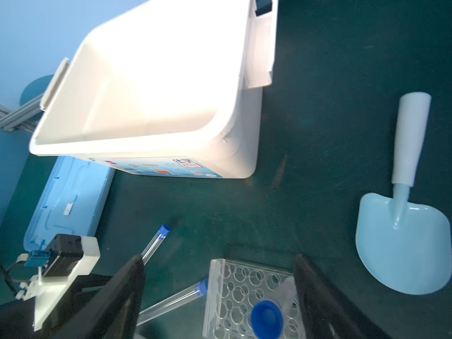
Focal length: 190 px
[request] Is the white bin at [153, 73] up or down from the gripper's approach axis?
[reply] up
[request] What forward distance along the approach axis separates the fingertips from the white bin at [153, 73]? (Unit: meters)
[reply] 0.366 m
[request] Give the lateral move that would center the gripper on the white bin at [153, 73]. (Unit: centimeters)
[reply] 12.3 cm to the left
